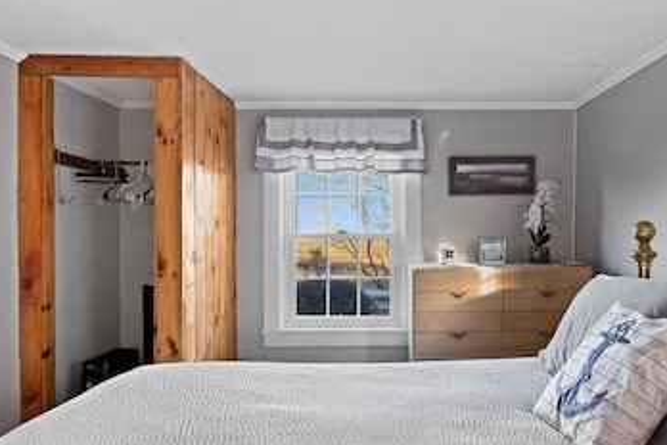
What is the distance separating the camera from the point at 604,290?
185 cm

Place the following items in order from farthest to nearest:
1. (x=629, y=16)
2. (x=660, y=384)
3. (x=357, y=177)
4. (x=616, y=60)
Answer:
1. (x=357, y=177)
2. (x=616, y=60)
3. (x=629, y=16)
4. (x=660, y=384)

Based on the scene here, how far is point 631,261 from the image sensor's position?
3.09 metres

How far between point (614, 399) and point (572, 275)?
7.62 feet

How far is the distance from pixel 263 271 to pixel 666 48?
2857 mm

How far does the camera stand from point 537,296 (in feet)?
11.3

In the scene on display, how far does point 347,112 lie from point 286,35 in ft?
4.73

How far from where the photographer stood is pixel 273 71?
3.39 metres

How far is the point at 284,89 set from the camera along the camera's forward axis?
3.81m

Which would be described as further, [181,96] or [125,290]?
[125,290]

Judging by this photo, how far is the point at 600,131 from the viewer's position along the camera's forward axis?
3.56 m

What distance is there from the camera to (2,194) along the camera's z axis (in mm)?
3162

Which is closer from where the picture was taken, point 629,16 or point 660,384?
point 660,384

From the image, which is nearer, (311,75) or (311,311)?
(311,75)

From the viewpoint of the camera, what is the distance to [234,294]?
13.8ft

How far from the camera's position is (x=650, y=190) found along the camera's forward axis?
2833mm

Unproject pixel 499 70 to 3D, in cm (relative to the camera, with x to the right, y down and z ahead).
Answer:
(95, -86, 321)

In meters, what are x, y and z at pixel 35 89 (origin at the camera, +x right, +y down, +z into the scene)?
(-1.58, -0.71, 3.32)

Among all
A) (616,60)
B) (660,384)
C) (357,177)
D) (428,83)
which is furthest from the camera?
(357,177)

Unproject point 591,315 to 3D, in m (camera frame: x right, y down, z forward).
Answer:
(0.85, 0.31, 1.80)

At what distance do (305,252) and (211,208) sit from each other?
2.80ft

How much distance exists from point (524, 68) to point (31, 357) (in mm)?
3128

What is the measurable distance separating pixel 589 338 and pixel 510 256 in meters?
2.56
